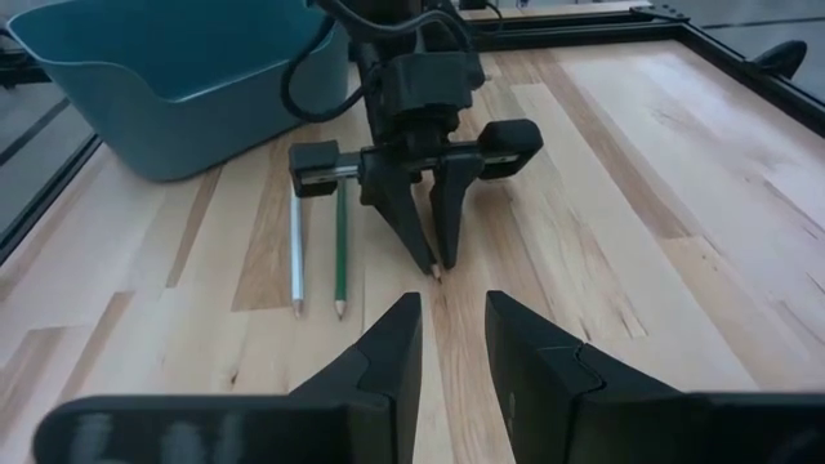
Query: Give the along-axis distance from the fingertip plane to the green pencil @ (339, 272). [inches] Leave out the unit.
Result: 6.8
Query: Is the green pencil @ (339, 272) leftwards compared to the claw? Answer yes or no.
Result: Yes.
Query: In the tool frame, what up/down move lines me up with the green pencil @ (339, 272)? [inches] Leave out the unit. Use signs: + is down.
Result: 2.9
